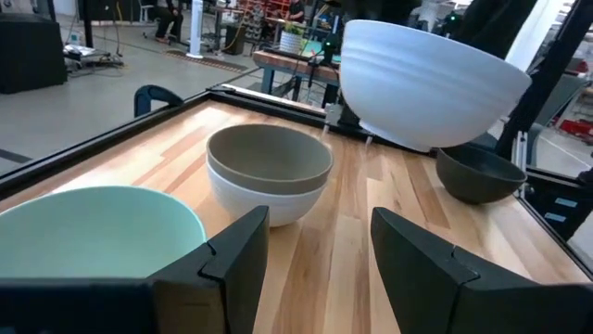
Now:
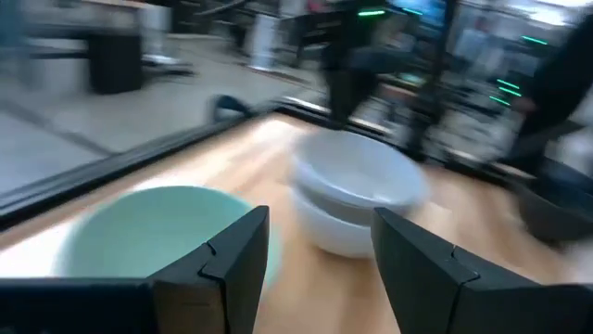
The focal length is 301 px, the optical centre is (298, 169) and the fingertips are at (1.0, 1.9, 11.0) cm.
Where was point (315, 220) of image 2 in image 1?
[239, 197]
